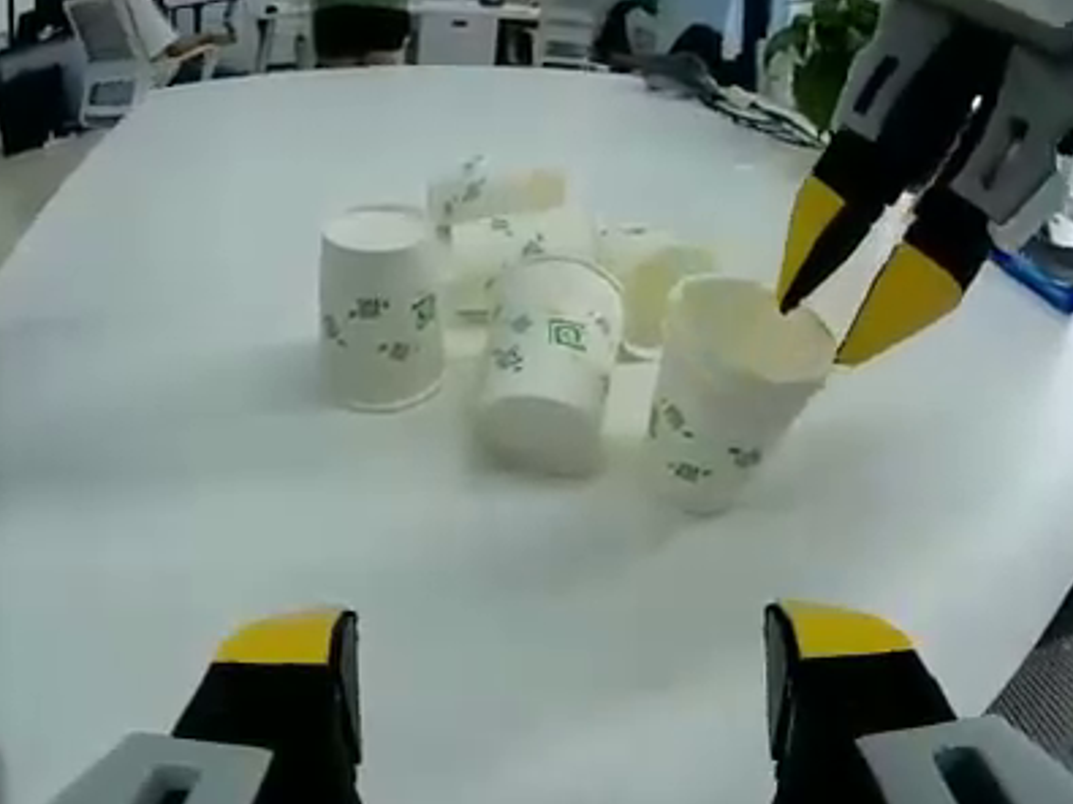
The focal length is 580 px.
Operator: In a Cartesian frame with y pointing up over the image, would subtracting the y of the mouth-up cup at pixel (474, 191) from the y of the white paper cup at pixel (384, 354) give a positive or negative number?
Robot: Negative.
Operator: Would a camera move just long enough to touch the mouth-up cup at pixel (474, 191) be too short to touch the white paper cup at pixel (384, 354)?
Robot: No.
